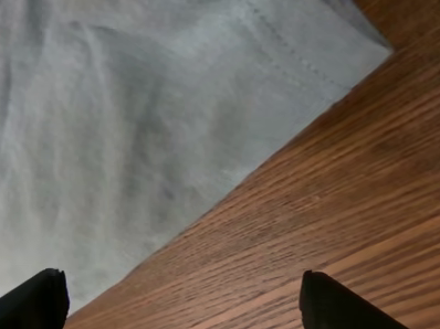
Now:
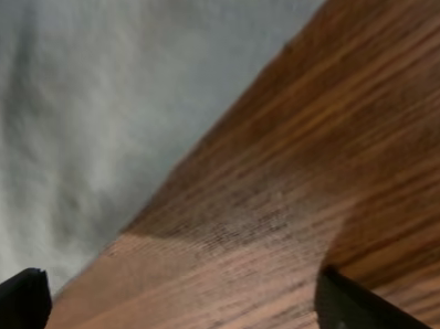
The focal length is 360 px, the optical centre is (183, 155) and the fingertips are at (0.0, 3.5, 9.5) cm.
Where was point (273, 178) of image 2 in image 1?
[314, 186]
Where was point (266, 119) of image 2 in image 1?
[314, 147]
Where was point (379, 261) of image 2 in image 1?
[382, 248]
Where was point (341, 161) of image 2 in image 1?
[361, 178]
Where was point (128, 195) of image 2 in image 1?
[214, 191]
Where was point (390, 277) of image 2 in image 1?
[390, 260]
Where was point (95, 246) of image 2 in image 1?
[180, 228]
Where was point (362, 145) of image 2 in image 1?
[376, 168]
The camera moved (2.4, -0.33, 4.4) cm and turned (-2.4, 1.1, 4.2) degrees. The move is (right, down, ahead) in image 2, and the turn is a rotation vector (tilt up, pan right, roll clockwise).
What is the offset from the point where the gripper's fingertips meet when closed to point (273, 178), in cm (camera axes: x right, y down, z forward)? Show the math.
In image 1: (314, 186)
Lens distortion: small
Without the rotation = (314, 186) rotated by (2.4, -1.1, -4.2) degrees = (307, 161)
Parallax in x = 307 - 273 = 34 px
Pixels from centre = 307 - 183 = 124 px
Depth = (focal length * move right - pixels from centre * move ahead) / parallax = (360 * 2.4 - 124 * 4.4) / 34 = (864 - 545.6) / 34 = 318.4 / 34 = 9.4 cm
Right of the camera = (x - centre x) * depth / focal length = (273 - 183) * 9.4 / 360 = 2.4 cm
Down from the camera = (y - centre y) * depth / focal length = (178 - 155) * 9.4 / 360 = 0.6 cm
From the fingertips = (right, down, depth) - fingertips = (2.4, 0.6, 9.4) - (0.0, 3.5, 9.5) = (2.4, -2.9, -0.1) cm
Would the fingertips close on that exact spot? no
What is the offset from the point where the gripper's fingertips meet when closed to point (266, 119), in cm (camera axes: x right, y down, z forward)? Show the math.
In image 1: (314, 147)
Lens distortion: small
Without the rotation = (314, 147) rotated by (2.4, -1.1, -4.2) degrees = (305, 123)
Parallax in x = 305 - 266 = 39 px
Pixels from centre = 305 - 183 = 122 px
Depth = (focal length * move right - pixels from centre * move ahead) / parallax = (360 * 2.4 - 122 * 4.4) / 39 = (864 - 536.8) / 39 = 327.2 / 39 = 8.4 cm
Right of the camera = (x - centre x) * depth / focal length = (266 - 183) * 8.4 / 360 = 1.9 cm
Down from the camera = (y - centre y) * depth / focal length = (119 - 155) * 8.4 / 360 = -0.8 cm
From the fingertips = (right, down, depth) - fingertips = (1.9, -0.8, 8.4) - (0.0, 3.5, 9.5) = (1.9, -4.3, -1.1) cm
Would the fingertips close on that exact spot? no
